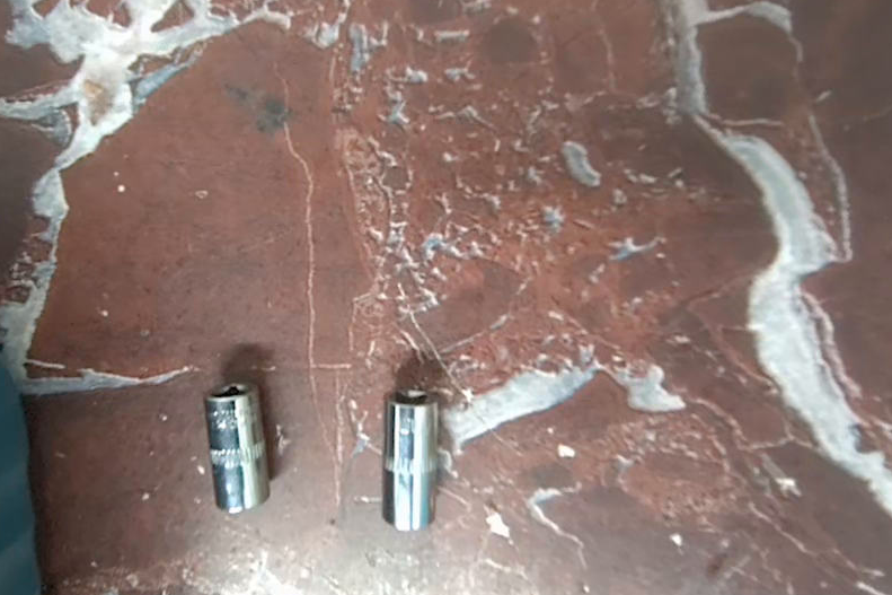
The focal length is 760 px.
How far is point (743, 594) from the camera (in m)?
0.160
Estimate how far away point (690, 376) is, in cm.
15.8
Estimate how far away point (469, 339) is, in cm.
16.7
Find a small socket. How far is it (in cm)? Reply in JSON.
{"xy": [232, 408], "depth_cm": 17.1}
